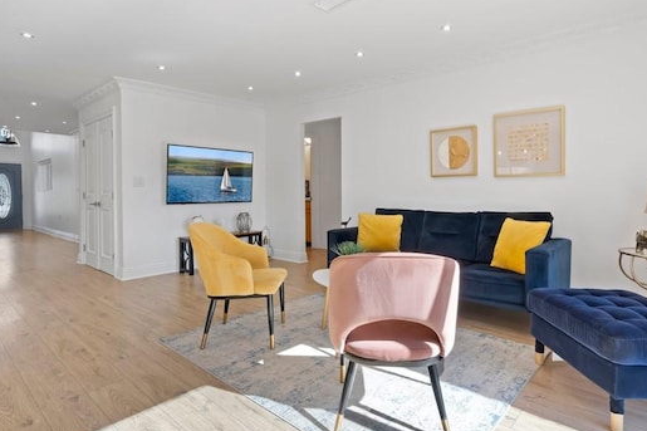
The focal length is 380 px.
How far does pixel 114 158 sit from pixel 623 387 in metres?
5.58

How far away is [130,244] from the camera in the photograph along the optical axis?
5208 mm

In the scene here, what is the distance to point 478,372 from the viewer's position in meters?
2.35

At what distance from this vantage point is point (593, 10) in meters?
2.81

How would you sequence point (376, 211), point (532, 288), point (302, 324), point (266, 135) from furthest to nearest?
1. point (266, 135)
2. point (376, 211)
3. point (302, 324)
4. point (532, 288)

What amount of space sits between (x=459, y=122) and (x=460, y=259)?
155 cm

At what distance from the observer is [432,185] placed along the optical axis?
4420 millimetres

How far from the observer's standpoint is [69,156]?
32.5 ft

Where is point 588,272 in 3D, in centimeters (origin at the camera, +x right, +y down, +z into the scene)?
(242, 52, 332)

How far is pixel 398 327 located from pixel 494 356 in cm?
110

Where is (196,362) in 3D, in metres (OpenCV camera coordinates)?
(-0.82, 0.96, 2.63)

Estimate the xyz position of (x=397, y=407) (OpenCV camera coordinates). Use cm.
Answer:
(39, 100, 201)

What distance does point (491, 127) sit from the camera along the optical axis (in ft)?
12.8

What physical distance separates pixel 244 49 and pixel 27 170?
38.6 ft

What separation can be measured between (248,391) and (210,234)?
1458 mm

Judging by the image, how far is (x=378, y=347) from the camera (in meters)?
1.73

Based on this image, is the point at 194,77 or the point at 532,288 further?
the point at 194,77

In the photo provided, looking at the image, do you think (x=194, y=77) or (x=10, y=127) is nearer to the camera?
(x=194, y=77)

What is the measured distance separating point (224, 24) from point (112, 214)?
330 centimetres

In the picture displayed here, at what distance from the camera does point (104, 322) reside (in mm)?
3517

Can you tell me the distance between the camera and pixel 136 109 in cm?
515

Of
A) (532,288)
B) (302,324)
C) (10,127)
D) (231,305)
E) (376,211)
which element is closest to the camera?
(532,288)

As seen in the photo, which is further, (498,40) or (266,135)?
(266,135)
